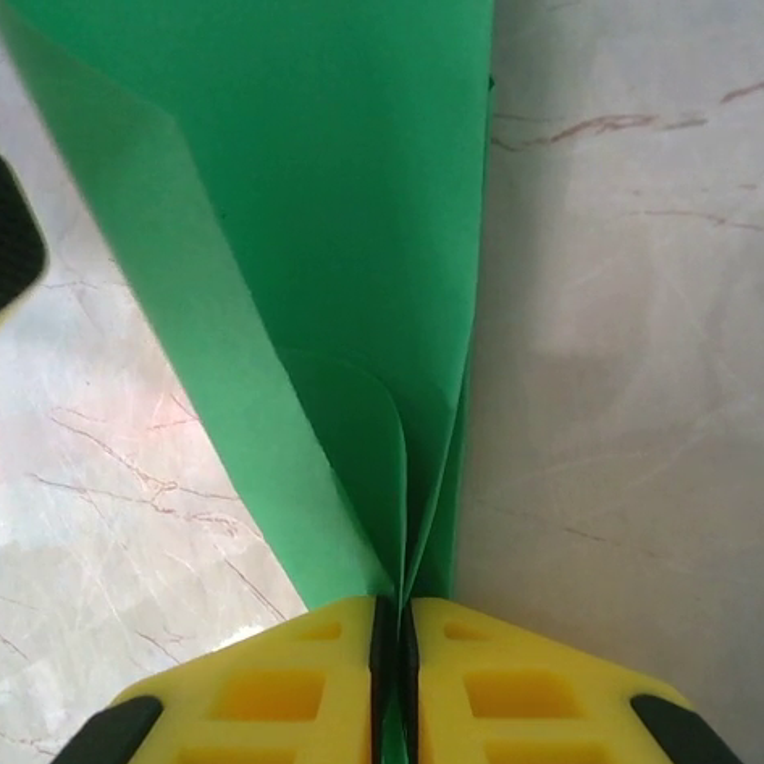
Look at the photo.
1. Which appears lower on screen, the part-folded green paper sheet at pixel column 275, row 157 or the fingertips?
The fingertips are lower in the 2D image.
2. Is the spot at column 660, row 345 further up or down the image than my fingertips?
The spot at column 660, row 345 is further up in the image.
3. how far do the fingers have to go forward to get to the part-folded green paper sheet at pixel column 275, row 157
Approximately 3.4 centimetres.
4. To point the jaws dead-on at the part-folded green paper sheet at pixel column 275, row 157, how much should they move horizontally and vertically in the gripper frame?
It's 1.8 centimetres to the left and 6.2 centimetres up in the gripper's frame.
